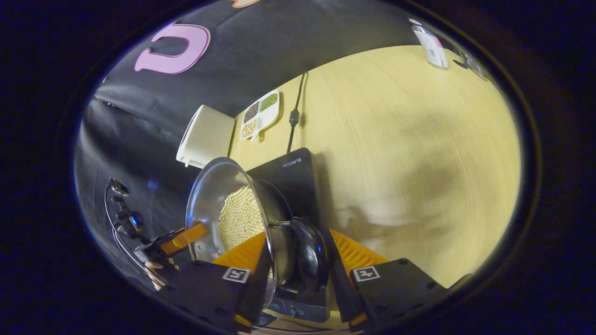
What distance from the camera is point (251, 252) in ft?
0.31

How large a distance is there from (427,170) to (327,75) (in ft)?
1.09

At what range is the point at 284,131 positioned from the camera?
0.33m

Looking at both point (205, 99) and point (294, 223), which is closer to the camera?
point (294, 223)

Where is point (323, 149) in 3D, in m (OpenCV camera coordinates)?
(0.043, -0.044, 0.255)

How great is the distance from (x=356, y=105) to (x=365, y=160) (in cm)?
12.3

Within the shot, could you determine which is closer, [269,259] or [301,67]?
[269,259]

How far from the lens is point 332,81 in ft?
0.94

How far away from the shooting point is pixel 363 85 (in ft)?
0.78

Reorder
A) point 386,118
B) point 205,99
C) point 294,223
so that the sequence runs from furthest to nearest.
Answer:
point 205,99
point 386,118
point 294,223

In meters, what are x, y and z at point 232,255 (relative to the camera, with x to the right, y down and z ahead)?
(-0.051, 0.072, 0.087)

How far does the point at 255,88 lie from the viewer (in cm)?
38.6

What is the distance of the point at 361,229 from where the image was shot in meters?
0.18

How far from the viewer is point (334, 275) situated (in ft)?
0.25

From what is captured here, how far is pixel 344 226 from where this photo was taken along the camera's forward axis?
196 millimetres

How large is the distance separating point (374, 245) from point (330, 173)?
14.3 cm

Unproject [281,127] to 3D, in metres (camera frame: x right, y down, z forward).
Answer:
(-0.041, -0.117, 0.337)

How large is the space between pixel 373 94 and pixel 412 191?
204 mm

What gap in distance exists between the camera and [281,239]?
0.401 ft

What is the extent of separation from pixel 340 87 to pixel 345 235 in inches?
12.75

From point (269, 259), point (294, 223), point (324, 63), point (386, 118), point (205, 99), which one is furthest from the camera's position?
point (205, 99)

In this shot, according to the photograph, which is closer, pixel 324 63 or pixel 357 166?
pixel 357 166

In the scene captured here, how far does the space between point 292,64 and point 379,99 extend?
0.895 ft
